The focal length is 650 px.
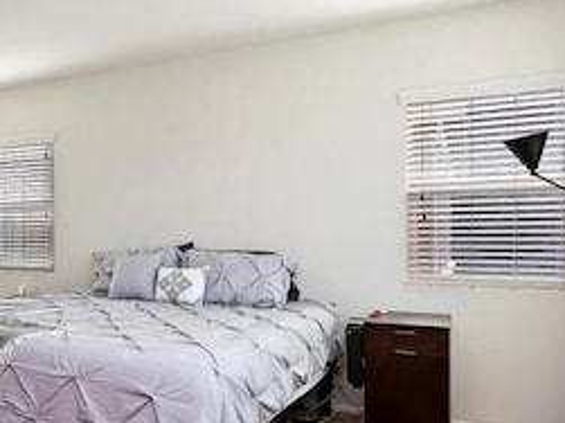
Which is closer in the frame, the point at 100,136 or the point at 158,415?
the point at 158,415

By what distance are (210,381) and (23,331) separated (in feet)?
3.16

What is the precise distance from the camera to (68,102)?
515 cm

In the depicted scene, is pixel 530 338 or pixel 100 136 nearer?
pixel 530 338

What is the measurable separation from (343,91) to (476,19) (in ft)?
2.69

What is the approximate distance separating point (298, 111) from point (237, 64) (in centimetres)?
58

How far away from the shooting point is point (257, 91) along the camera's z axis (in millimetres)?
4630

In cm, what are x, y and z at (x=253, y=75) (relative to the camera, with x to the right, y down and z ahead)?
(-24, -95, 464)

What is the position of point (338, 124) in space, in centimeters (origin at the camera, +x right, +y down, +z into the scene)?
(31, -56, 445)

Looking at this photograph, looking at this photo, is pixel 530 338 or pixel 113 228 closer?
pixel 530 338

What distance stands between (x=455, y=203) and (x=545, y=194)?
44cm

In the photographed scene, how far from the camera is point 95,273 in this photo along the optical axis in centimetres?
476

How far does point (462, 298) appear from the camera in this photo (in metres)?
4.22

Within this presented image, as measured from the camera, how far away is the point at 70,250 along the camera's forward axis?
16.8ft

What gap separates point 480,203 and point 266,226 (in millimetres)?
1274

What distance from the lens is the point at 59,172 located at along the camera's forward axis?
5149 millimetres

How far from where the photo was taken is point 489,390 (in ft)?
13.7

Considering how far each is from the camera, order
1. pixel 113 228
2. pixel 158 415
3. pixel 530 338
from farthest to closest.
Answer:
1. pixel 113 228
2. pixel 530 338
3. pixel 158 415

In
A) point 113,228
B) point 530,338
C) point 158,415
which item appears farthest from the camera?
point 113,228

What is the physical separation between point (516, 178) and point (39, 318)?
2.78m

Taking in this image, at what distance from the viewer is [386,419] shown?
3.72m

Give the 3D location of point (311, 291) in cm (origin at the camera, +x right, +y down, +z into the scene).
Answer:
(15, 53, 448)

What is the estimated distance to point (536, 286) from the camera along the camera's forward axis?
4.12m
